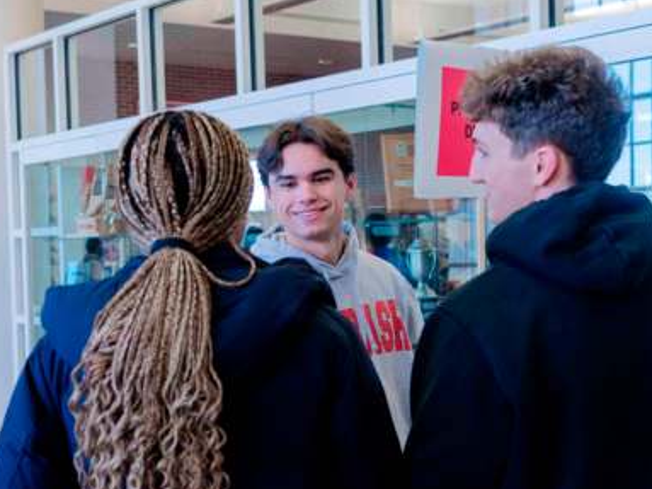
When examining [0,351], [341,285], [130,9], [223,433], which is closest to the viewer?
[223,433]

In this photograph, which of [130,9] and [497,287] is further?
[130,9]

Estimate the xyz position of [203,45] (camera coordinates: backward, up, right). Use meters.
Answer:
(-5.01, 0.84, -0.51)

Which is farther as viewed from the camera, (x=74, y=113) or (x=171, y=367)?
(x=74, y=113)

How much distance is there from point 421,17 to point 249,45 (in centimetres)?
98

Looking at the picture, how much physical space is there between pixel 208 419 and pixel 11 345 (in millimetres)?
5334

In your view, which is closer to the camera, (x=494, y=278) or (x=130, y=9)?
(x=494, y=278)

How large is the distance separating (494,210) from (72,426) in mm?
608

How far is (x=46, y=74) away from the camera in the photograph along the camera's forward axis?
242 inches

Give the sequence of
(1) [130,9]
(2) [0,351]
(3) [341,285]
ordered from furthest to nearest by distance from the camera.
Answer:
(2) [0,351]
(1) [130,9]
(3) [341,285]

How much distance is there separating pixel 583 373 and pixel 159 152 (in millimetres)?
577

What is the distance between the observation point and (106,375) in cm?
137

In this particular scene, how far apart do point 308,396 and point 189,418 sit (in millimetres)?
160

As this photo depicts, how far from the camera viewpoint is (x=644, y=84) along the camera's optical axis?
290cm

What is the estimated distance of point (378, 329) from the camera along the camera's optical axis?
2.62 metres

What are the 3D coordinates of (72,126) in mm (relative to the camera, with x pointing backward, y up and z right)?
(-5922, 581, -1257)

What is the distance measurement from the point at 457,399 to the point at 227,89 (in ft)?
11.6

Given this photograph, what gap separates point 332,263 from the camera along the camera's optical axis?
8.72 ft

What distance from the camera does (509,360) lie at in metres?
1.37

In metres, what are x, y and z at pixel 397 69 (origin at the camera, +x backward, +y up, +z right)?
(-3.65, 0.54, 0.22)

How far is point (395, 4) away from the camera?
3.87 metres

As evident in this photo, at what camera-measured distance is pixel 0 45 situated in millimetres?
6369

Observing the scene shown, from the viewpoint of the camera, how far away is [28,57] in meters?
6.25
